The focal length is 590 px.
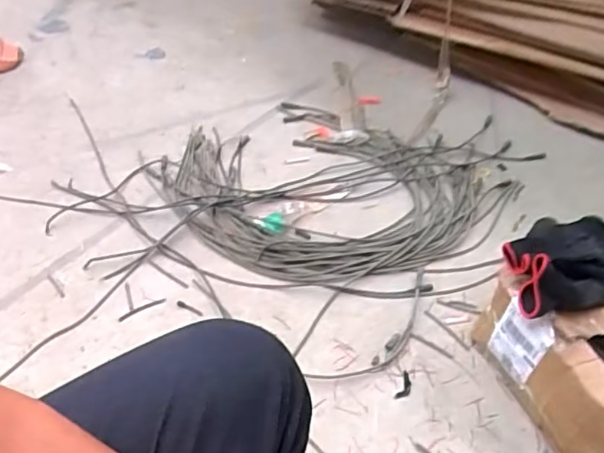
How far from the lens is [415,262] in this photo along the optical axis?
0.917 m

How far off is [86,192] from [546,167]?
31.75 inches

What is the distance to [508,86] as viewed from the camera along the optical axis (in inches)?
49.73

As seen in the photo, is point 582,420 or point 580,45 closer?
point 582,420

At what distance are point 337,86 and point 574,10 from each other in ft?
1.434

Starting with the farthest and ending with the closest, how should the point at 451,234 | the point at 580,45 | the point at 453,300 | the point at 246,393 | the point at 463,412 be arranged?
the point at 580,45 → the point at 451,234 → the point at 453,300 → the point at 463,412 → the point at 246,393

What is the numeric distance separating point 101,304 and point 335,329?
32.9cm

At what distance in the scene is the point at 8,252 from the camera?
867 millimetres

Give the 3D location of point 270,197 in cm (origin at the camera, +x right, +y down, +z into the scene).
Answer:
(-5.3, -4.8, 98.9)

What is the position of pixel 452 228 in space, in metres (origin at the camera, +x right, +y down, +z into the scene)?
(0.236, 0.004, 0.977)

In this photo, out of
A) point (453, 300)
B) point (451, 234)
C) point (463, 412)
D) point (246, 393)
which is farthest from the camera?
point (451, 234)

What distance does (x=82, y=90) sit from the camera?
3.829ft

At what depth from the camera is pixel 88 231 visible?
91.3 centimetres

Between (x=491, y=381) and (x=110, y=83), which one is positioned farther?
(x=110, y=83)

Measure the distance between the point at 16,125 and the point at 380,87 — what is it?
2.354 feet

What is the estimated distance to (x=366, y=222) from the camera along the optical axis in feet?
3.194

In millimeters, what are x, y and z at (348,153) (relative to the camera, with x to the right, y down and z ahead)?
(81, -129, 1093)

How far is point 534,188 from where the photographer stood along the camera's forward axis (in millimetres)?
1080

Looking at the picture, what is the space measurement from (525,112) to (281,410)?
1.025 meters

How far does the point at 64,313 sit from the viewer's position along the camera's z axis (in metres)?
0.796

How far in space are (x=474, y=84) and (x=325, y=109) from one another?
32.0 cm

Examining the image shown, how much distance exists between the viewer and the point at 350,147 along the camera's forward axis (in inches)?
43.37

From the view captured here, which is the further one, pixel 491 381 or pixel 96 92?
pixel 96 92
